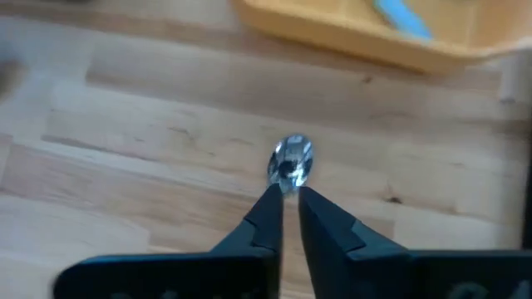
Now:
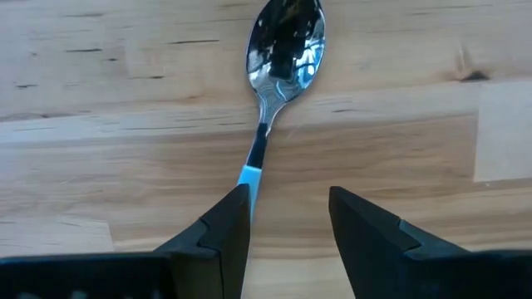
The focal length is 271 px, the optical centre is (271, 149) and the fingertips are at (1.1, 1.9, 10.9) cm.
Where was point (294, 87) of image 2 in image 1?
[290, 185]
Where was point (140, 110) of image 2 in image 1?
[196, 169]
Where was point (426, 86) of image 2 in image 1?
[366, 198]
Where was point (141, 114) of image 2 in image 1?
[196, 171]
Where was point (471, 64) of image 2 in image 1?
[392, 192]
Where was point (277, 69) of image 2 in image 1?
[281, 173]
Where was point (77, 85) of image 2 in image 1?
[167, 146]
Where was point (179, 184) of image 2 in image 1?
[203, 219]
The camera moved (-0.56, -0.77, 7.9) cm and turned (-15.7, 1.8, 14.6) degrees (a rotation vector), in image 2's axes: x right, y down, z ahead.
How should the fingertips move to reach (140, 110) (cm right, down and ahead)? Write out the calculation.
Match in image 1: (196, 169)
Lens distortion: small
Corrected for the turn = (196, 169) rotated by (15.7, -1.8, -14.6) degrees = (184, 115)
Disparity in x = 184 - 140 = 44 px
Pixels from centre = 184 - 271 = -87 px
Depth = (focal length × move right - pixels from centre × move ahead) / disparity = (271 × (-0.56) - (-87) × 7.9) / 44 = (-151.76 - (-687.3)) / 44 = 535.54 / 44 = 12.2 cm
Right of the camera = (x - centre x) × depth / focal length = (140 - 271) × 12.2 / 271 = -5.9 cm
Down from the camera = (y - centre y) × depth / focal length = (110 - 149) × 12.2 / 271 = -1.8 cm
From the fingertips = (right, down, depth) - fingertips = (-5.9, -1.8, 12.2) - (1.1, 1.9, 10.9) = (-7.0, -3.7, 1.3) cm
Between the fingers? no
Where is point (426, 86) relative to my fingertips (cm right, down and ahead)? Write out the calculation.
Match in image 1: (366, 198)
Lens distortion: small
Corrected for the turn = (366, 198) rotated by (15.7, -1.8, -14.6) degrees = (356, 100)
Disparity in x = 356 - 426 = -70 px
Pixels from centre = 356 - 271 = 85 px
Depth = (focal length × move right - pixels from centre × move ahead) / disparity = (271 × (-0.56) - 85 × 7.9) / (-70) = (-151.76 - 671.5) / (-70) = -823.26 / (-70) = 11.8 cm
Right of the camera = (x - centre x) × depth / focal length = (426 - 271) × 11.8 / 271 = 6.7 cm
Down from the camera = (y - centre y) × depth / focal length = (86 - 149) × 11.8 / 271 = -2.7 cm
From the fingertips = (right, down, depth) - fingertips = (6.7, -2.7, 11.8) - (1.1, 1.9, 10.9) = (5.6, -4.6, 0.9) cm
Between the fingers? no
